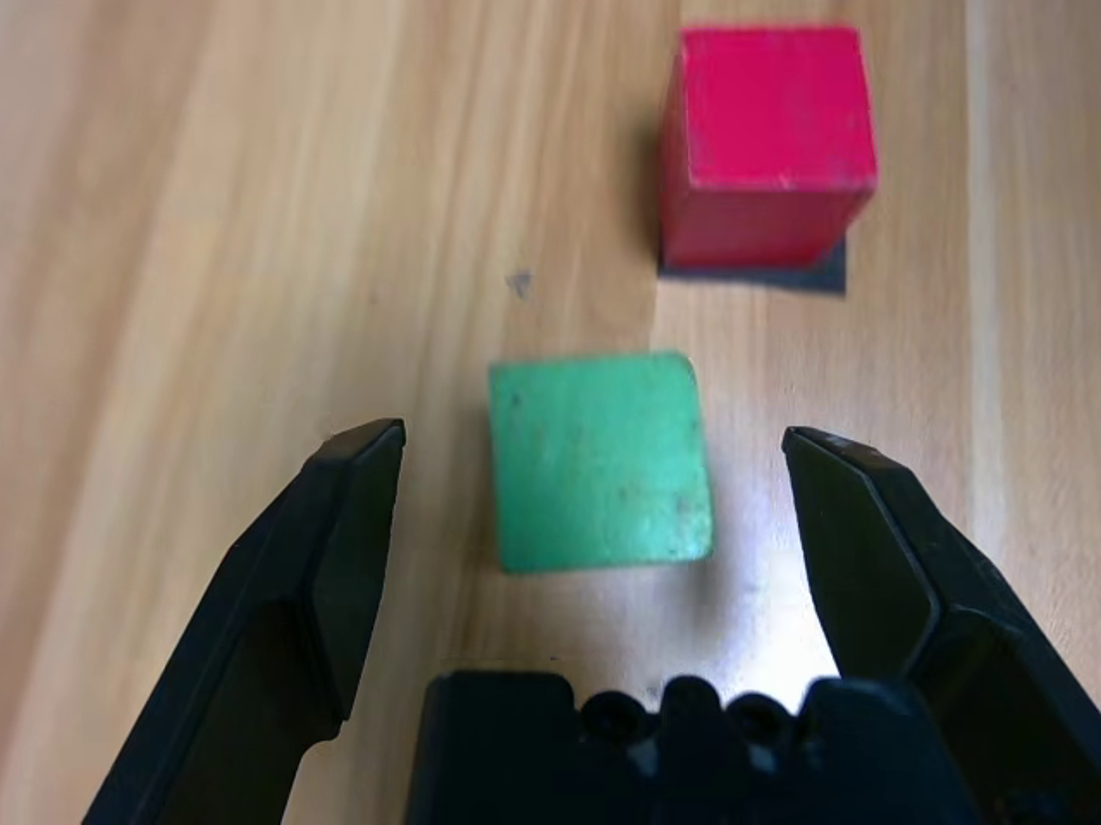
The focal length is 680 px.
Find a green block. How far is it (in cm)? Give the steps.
Pixel: (601, 458)
Edges: (492, 469), (705, 454)
Size in pixels = √((705 - 492)² + (469 - 454)²) = 214 px
Physical size ≈ 3.7 cm
Distance from the camera = focal length · physical size / size in pixels = 680 · 3.7 / 214 = 11.8 cm
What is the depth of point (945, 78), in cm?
17.9
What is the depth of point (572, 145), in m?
0.18
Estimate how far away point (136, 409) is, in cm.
16.5
